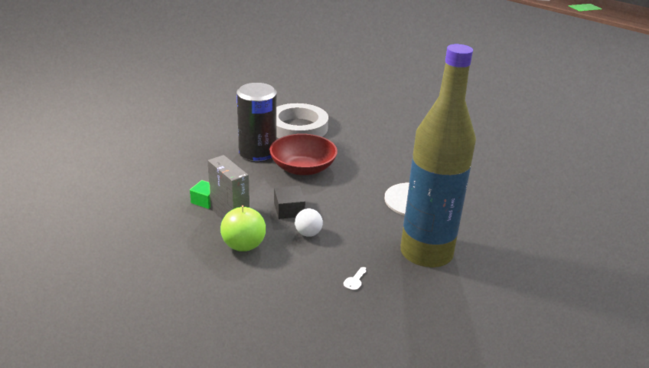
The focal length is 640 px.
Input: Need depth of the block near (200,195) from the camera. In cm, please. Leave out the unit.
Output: 96.4
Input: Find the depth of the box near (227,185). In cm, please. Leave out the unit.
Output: 89.9
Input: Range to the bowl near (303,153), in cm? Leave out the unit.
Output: 111.5
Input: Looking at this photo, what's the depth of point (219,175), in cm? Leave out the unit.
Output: 91.1
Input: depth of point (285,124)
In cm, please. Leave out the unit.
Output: 116.7
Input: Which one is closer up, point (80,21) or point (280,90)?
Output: point (280,90)
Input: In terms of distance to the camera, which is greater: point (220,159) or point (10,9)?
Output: point (10,9)
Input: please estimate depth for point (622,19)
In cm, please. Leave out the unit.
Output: 184.1
